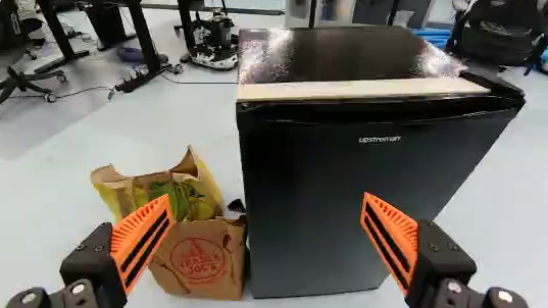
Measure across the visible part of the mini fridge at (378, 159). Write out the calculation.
True span ≈ 43.8 cm
Edges: (242, 165), (484, 155)
Span in the image = √((484 − 242)² + (165 − 155)²) = 242 px
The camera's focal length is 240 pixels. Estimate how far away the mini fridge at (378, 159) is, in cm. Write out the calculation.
Distance from the camera = focal length × true span ÷ span in the image = 240 × 43.8 ÷ 242 = 43.4 cm
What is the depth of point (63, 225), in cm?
108.8
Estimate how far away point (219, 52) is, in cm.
227.6
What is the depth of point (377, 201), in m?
0.16
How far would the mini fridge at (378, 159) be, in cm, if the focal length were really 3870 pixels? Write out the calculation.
Distance from the camera = focal length × true span ÷ span in the image = 3870 × 43.8 ÷ 242 = 700.4 cm
